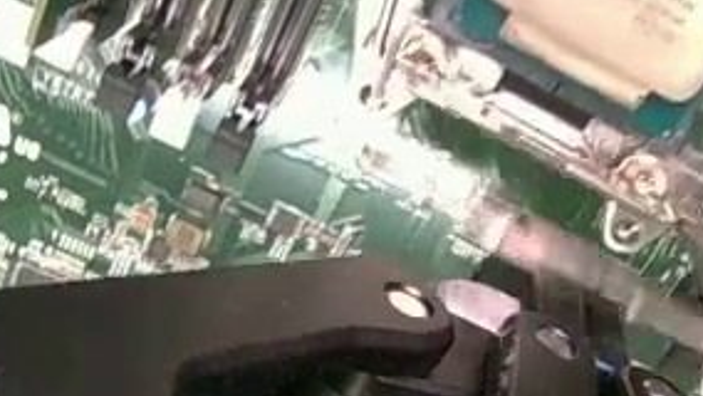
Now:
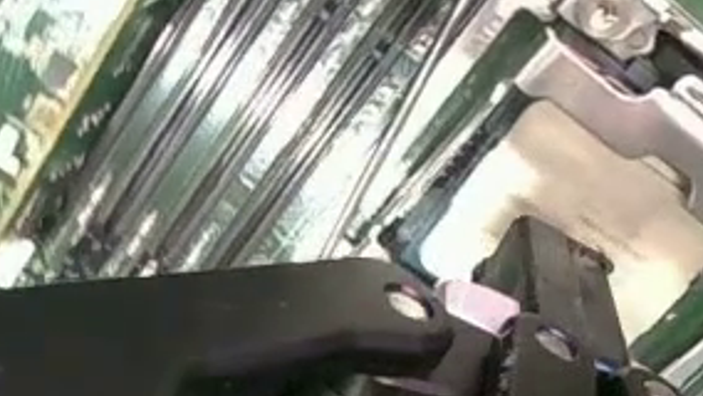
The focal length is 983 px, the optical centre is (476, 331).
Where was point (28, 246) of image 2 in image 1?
[87, 27]
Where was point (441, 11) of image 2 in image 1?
out of view
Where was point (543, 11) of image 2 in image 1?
out of view
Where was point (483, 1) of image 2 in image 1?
out of view
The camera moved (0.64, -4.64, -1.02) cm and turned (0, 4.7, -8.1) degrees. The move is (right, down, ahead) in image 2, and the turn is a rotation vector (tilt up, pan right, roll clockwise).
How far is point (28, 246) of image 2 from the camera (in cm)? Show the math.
Match in image 1: (87, 27)
Lens distortion: small
With the camera's turn undone = (87, 27) rotated by (0, -4.7, 8.1) degrees = (40, -43)
Disparity in y = -43 − 246 = -289 px
Pixels from centre = -43 − 331 = -374 px
Depth = (focal length × move down − pixels from centre × move ahead) ÷ disparity = (983 × (-4.64) − (-374) × (-1.02)) ÷ (-289) = (-4561.12 − 381.48) ÷ (-289) = -4942.6 ÷ (-289) = 17.1 cm
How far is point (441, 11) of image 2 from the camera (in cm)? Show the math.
Match in image 1: out of view, so can't triangulate
Depth by eye ≈ 16.1 cm
